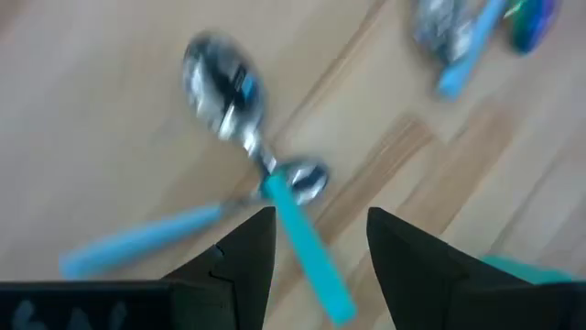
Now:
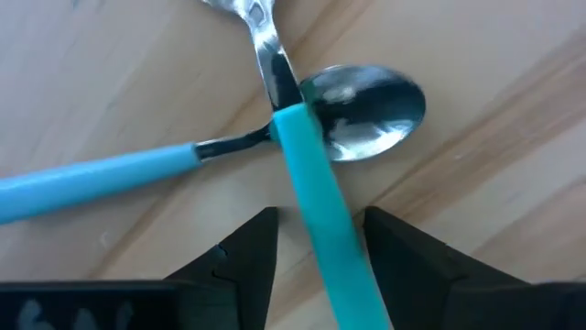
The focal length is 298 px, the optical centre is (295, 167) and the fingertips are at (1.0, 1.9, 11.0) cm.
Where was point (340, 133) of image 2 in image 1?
[297, 189]
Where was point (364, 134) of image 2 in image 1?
[307, 189]
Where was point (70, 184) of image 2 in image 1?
[138, 239]
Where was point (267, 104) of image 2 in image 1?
[252, 181]
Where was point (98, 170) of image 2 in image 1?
[157, 227]
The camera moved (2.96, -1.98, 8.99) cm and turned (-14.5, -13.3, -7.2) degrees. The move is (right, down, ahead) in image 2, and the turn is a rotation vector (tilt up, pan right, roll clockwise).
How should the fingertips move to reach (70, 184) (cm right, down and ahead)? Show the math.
In image 1: (138, 239)
Lens distortion: small
Without the rotation = (138, 239) rotated by (14.5, 13.3, 7.2) degrees = (218, 145)
Parallax in x = 218 - 70 = 148 px
Pixels from centre = 218 - 295 = -77 px
Depth = (focal length * move right - pixels from centre * move ahead) / parallax = (298 * 2.96 - (-77) * 8.99) / 148 = (882.08 - (-692.23)) / 148 = 1574.31 / 148 = 10.6 cm
Right of the camera = (x - centre x) * depth / focal length = (70 - 295) * 10.6 / 298 = -8.0 cm
Down from the camera = (y - centre y) * depth / focal length = (184 - 167) * 10.6 / 298 = 0.6 cm
Offset = (right, down, depth) - fingertips = (-8.0, 0.6, 10.6) - (1.0, 1.9, 11.0) = (-9.0, -1.3, -0.4) cm
Between the fingers? no
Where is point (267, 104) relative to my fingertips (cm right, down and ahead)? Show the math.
In image 1: (252, 181)
Lens distortion: small
Without the rotation = (252, 181) rotated by (14.5, 13.3, 7.2) degrees = (325, 103)
Parallax in x = 325 - 267 = 58 px
Pixels from centre = 325 - 295 = 30 px
Depth = (focal length * move right - pixels from centre * move ahead) / parallax = (298 * 2.96 - 30 * 8.99) / 58 = (882.08 - 269.7) / 58 = 612.38 / 58 = 10.6 cm
Right of the camera = (x - centre x) * depth / focal length = (267 - 295) * 10.6 / 298 = -1.0 cm
Down from the camera = (y - centre y) * depth / focal length = (104 - 167) * 10.6 / 298 = -2.2 cm
Offset = (right, down, depth) - fingertips = (-1.0, -2.2, 10.6) - (1.0, 1.9, 11.0) = (-2.0, -4.1, -0.4) cm
Between the fingers? no
